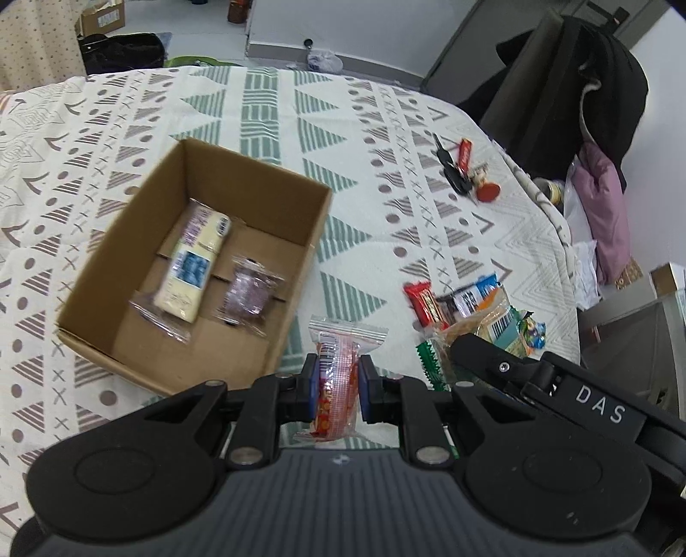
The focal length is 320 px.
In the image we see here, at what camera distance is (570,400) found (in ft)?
0.292

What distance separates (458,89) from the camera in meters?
1.203

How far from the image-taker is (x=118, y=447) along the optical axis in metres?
0.052

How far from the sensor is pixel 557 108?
1.645 feet

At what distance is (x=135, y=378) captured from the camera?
15.8 centimetres

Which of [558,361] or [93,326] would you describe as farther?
[93,326]

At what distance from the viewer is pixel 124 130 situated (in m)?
0.340

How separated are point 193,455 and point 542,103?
2.588ft

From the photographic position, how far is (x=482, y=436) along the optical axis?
65 mm

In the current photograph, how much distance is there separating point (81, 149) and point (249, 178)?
29.4 cm

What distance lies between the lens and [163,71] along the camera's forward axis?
39.5cm

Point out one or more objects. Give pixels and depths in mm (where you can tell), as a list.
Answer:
- yellow-white snack bar [195, 262]: 269 mm
- red tag [465, 153]: 495 mm
- red-and-clear snack packet [339, 377]
- table [257, 99]: 426 mm
- open cardboard box [300, 223]: 310 mm
- black coat [600, 86]

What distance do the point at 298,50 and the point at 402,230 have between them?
1.309 m

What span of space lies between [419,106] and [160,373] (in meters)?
0.603

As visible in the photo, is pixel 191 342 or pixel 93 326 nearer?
pixel 93 326

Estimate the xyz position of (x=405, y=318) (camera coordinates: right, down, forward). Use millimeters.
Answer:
(73, 36, 351)

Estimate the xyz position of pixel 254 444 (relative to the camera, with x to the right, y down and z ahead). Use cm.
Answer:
(-1.9, 3.5, 6.4)

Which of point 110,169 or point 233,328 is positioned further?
point 110,169
